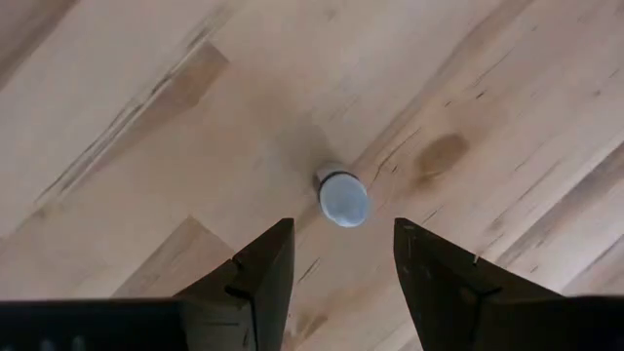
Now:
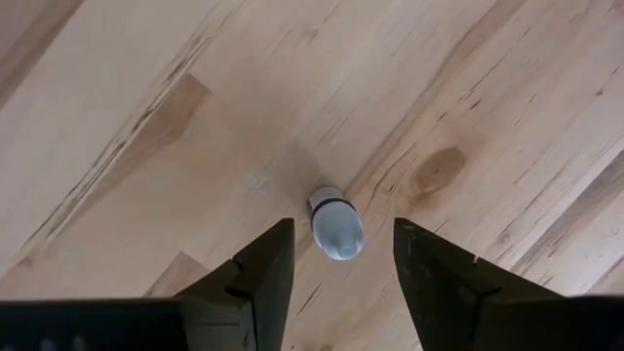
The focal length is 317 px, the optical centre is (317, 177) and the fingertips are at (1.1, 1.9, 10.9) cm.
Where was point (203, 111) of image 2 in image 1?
[220, 80]
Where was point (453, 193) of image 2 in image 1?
[453, 178]
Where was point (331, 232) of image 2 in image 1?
[338, 201]
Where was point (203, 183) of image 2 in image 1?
[215, 151]
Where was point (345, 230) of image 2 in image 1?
[352, 199]
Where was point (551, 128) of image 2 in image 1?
[550, 123]
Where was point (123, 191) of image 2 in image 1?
[137, 153]
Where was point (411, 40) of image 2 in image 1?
[423, 30]
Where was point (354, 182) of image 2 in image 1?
[360, 160]
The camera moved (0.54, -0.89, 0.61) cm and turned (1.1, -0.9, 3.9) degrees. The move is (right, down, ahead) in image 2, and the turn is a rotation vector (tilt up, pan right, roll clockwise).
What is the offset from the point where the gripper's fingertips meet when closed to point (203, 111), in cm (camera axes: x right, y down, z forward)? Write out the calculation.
In image 1: (220, 80)
Lens distortion: small
With the camera's turn undone = (220, 80) rotated by (-1.1, 0.9, -3.9) degrees = (220, 94)
Disparity in x = 220 - 203 = 17 px
Pixels from centre = 220 - 317 = -97 px
Depth = (focal length * move right - pixels from centre * move ahead) / disparity = (317 * 0.54 - (-97) * 0.61) / 17 = (171.18 - (-59.17)) / 17 = 230.35 / 17 = 13.5 cm
Right of the camera = (x - centre x) * depth / focal length = (203 - 317) * 13.5 / 317 = -4.9 cm
Down from the camera = (y - centre y) * depth / focal length = (111 - 177) * 13.5 / 317 = -2.8 cm
From the fingertips = (right, down, depth) - fingertips = (-4.9, -2.8, 13.5) - (1.1, 1.9, 10.9) = (-6.0, -4.7, 2.6) cm
Between the fingers? no
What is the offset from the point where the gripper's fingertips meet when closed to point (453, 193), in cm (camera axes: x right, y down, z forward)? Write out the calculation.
In image 1: (453, 178)
Lens distortion: small
With the camera's turn undone = (453, 178) rotated by (-1.1, 0.9, -3.9) degrees = (459, 175)
Disparity in y = 175 - 193 = -18 px
Pixels from centre = 175 - 177 = -2 px
Depth = (focal length * move down - pixels from centre * move ahead) / disparity = (317 * (-0.89) - (-2) * 0.61) / (-18) = (-282.13 - (-1.22)) / (-18) = -280.91 / (-18) = 15.6 cm
Right of the camera = (x - centre x) * depth / focal length = (453 - 317) * 15.6 / 317 = 6.7 cm
Down from the camera = (y - centre y) * depth / focal length = (193 - 177) * 15.6 / 317 = 0.8 cm
From the fingertips = (right, down, depth) - fingertips = (6.7, 0.8, 15.6) - (1.1, 1.9, 10.9) = (5.6, -1.1, 4.7) cm
Between the fingers? no
